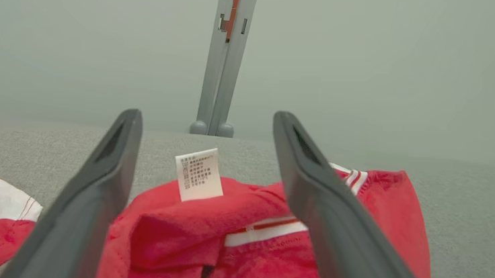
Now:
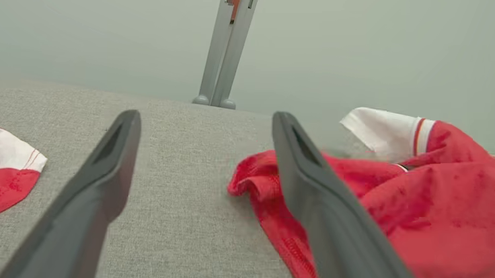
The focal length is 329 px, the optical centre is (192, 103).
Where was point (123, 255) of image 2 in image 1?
out of view
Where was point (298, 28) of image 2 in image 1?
[292, 50]
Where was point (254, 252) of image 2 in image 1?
out of view
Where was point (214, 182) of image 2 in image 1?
hidden
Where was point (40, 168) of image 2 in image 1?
[35, 217]
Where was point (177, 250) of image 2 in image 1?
out of view
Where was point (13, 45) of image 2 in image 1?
[9, 79]
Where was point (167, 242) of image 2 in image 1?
out of view
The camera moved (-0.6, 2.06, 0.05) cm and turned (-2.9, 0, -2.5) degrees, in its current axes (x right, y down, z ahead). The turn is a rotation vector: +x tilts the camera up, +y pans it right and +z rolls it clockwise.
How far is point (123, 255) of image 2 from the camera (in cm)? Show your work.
In image 1: out of view, so can't triangulate
Depth ~ 22.8 cm
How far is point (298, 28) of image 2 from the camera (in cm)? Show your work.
In image 1: (292, 50)
Lens distortion: small
Without the rotation = (292, 50) rotated by (2.9, 0, 2.5) degrees = (296, 37)
Disparity in y = 37 - 28 = 9 px, too small to triangulate
Depth ~ 74.6 cm
